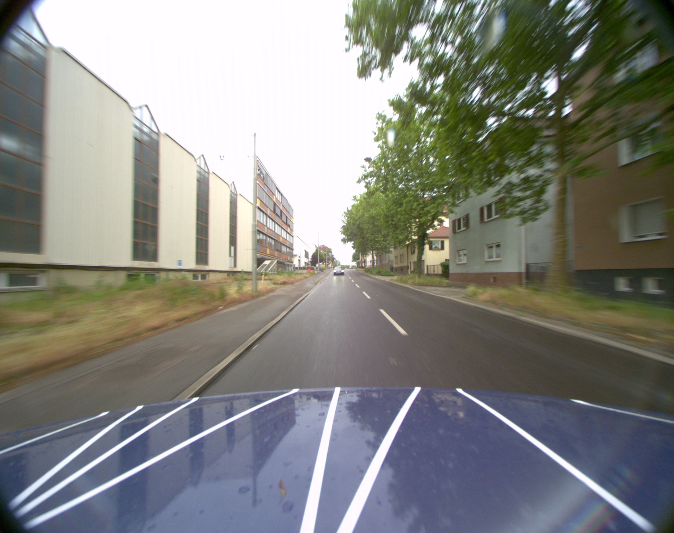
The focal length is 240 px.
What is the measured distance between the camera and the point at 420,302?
33.9 feet

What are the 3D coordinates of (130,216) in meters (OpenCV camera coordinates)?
(-11.43, -2.90, 13.00)

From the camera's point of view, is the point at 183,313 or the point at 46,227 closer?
the point at 183,313

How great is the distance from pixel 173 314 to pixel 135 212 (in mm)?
10712

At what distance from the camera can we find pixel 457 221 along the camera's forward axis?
23407 millimetres

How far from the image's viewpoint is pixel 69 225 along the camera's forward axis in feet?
33.2

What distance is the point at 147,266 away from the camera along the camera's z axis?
46.9ft

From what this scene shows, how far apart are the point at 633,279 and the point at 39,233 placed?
76.3 feet

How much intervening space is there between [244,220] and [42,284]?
20431mm

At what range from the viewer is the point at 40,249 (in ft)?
30.1

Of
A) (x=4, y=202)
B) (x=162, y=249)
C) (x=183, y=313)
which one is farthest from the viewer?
(x=162, y=249)

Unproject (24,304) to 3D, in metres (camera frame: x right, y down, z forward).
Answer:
(-10.91, 1.23, 8.22)

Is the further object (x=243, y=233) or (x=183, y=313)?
(x=243, y=233)

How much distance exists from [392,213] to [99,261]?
1812cm

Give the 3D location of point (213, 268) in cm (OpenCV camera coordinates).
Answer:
(-1142, -9, 2162)

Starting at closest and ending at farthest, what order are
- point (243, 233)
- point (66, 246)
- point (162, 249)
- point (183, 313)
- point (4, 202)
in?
point (183, 313) < point (4, 202) < point (66, 246) < point (162, 249) < point (243, 233)

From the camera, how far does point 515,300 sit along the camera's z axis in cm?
730

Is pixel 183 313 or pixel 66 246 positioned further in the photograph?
pixel 66 246

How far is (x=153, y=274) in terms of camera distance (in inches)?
590

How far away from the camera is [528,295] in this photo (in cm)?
708

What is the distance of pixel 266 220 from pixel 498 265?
32.1 meters

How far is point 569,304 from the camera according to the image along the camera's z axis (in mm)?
6128

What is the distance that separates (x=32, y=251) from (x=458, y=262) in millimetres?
27501
